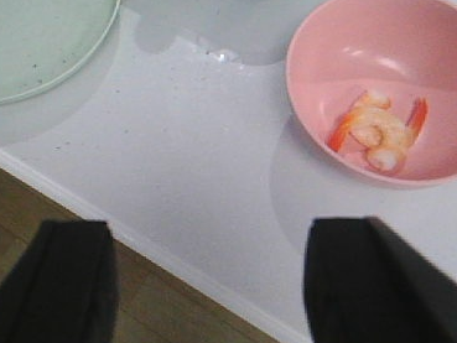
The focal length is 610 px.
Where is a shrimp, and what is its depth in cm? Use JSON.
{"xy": [387, 138], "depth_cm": 38.8}
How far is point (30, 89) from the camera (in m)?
0.394
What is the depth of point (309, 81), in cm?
39.8
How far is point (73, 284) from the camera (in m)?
0.090
